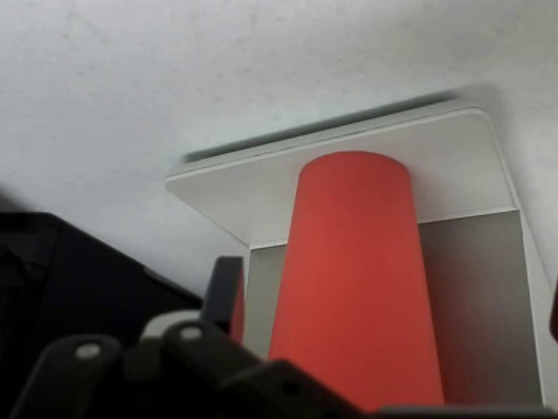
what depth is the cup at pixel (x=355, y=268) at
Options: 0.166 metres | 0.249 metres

0.249 metres

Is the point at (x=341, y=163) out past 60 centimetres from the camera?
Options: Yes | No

No

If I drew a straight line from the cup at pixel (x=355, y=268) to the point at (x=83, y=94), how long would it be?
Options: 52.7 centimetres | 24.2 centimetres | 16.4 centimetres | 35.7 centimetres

16.4 centimetres

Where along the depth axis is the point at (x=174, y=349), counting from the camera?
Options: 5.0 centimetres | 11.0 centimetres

11.0 centimetres

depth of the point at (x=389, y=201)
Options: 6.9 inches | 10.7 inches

10.7 inches

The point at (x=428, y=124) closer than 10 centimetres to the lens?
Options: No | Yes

No

